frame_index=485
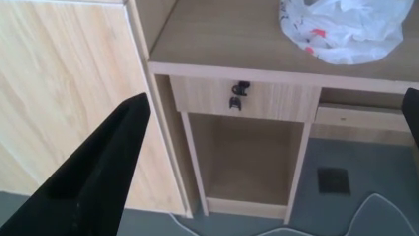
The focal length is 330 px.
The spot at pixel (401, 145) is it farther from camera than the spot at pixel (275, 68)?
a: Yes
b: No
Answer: a: Yes
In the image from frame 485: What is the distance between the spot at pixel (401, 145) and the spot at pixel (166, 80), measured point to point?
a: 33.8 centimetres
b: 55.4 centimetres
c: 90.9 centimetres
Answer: c: 90.9 centimetres
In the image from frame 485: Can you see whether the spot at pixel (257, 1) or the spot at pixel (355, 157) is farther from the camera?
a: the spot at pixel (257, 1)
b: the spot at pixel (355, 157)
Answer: b: the spot at pixel (355, 157)
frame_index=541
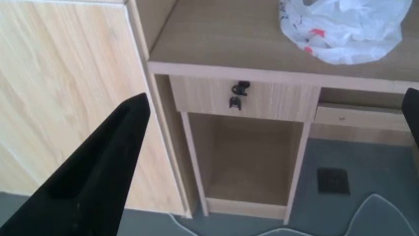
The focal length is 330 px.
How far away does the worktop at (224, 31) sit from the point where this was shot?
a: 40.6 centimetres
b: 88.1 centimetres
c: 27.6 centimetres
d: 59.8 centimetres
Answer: d: 59.8 centimetres
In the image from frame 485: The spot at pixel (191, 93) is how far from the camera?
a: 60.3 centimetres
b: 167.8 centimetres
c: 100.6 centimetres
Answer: a: 60.3 centimetres
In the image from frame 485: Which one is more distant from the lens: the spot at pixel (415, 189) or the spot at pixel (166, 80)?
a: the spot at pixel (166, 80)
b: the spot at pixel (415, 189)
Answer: b: the spot at pixel (415, 189)
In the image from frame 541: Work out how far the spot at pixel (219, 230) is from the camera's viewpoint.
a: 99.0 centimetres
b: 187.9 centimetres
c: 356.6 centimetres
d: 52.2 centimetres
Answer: a: 99.0 centimetres
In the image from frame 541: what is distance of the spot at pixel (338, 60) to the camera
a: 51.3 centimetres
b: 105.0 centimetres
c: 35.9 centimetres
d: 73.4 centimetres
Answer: a: 51.3 centimetres
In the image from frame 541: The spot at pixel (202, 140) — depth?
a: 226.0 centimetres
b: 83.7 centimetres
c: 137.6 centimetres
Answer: b: 83.7 centimetres
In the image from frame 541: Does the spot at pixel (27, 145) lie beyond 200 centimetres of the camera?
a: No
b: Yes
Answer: a: No
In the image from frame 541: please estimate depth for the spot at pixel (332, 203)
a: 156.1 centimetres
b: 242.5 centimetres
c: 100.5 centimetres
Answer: c: 100.5 centimetres
